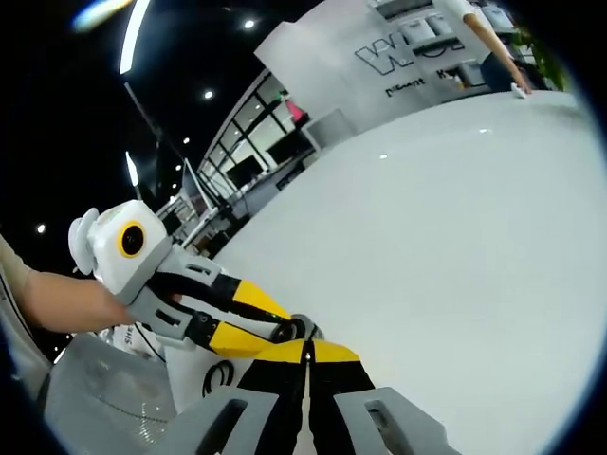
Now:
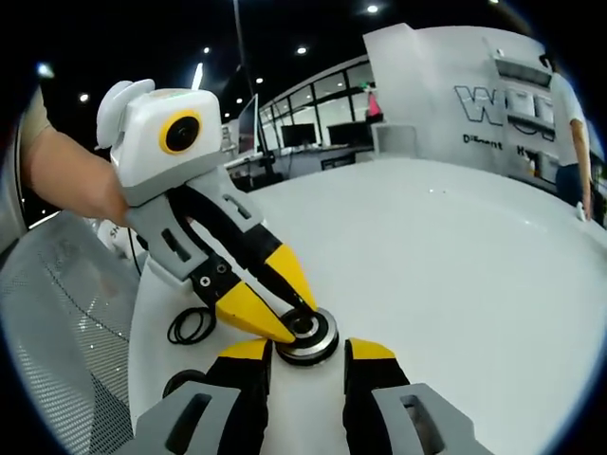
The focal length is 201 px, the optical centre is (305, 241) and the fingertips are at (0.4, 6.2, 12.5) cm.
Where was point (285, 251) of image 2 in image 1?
[245, 285]
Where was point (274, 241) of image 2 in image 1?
[234, 281]
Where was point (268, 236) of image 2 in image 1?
[228, 279]
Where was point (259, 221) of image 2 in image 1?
[218, 272]
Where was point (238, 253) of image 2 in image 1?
[216, 303]
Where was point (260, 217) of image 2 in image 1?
[218, 268]
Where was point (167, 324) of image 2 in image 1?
[199, 387]
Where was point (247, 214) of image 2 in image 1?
[208, 271]
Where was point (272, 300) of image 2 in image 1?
[257, 325]
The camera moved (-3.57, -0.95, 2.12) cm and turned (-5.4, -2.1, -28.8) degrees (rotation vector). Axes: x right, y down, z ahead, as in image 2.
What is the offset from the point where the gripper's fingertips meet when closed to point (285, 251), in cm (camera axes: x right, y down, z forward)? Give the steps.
Match in image 1: (245, 285)
Lens distortion: too large to triangulate
Depth ~ 13.1 cm
Right of the camera = (x - centre x) * depth / focal length = (285 - 305) * 13.1 / 201 = -1.3 cm
Down from the camera = (y - centre y) * depth / focal length = (251 - 241) * 13.1 / 201 = 0.7 cm
From the fingertips = (right, down, depth) - fingertips = (-1.3, 0.7, 13.1) - (0.4, 6.2, 12.5) = (-1.7, -5.5, 0.6) cm
Between the fingers? no
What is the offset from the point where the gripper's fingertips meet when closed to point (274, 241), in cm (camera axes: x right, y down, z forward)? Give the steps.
Match in image 1: (234, 281)
Lens distortion: too large to triangulate
Depth ~ 13.2 cm
Right of the camera = (x - centre x) * depth / focal length = (274 - 305) * 13.2 / 201 = -2.0 cm
Down from the camera = (y - centre y) * depth / focal length = (241 - 241) * 13.2 / 201 = 0.0 cm
From the fingertips = (right, down, depth) - fingertips = (-2.0, 0.0, 13.2) - (0.4, 6.2, 12.5) = (-2.4, -6.2, 0.7) cm
Between the fingers? no
